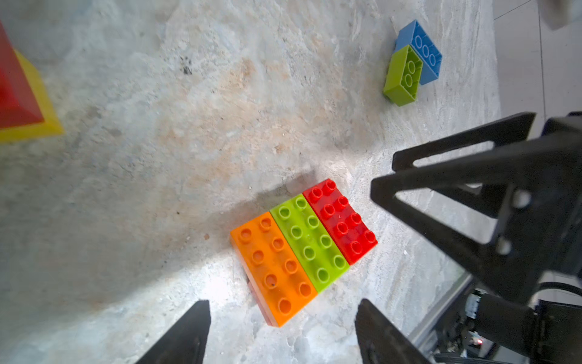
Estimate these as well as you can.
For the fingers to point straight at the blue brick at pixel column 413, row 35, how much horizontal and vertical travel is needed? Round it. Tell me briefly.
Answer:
It needs 0.15m right and 0.13m up.
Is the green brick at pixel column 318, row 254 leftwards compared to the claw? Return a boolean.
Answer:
false
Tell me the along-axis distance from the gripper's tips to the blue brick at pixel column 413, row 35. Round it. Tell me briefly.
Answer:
Something like 0.22m.
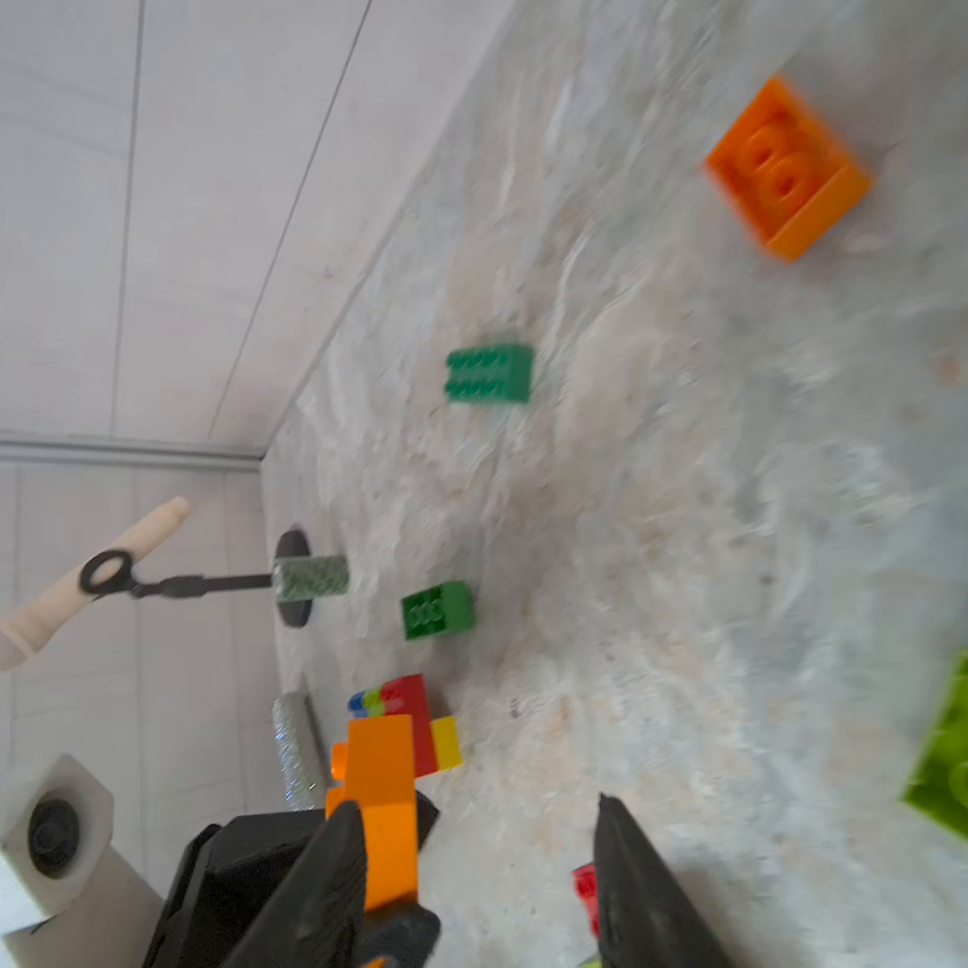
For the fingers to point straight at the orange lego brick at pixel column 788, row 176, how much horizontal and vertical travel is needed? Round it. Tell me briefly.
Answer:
It needs 0.11m right and 0.10m up.
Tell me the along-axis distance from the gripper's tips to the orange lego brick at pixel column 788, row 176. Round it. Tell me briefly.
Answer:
Something like 0.16m.
